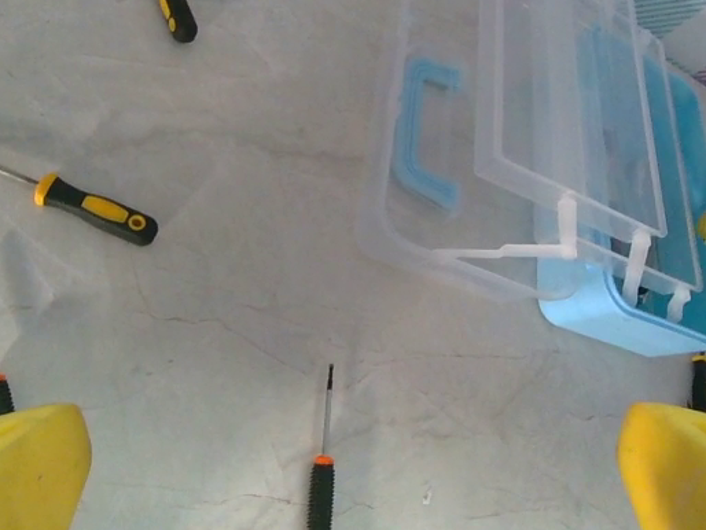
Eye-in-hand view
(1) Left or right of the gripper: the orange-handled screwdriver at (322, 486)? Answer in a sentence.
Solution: To grasp the orange-handled screwdriver at (322, 486), the jaws have to slide left.
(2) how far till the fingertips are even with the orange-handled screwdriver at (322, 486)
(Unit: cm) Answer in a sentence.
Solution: Along where the gripper points, the separation between its tips and the orange-handled screwdriver at (322, 486) is 12.7 centimeters.
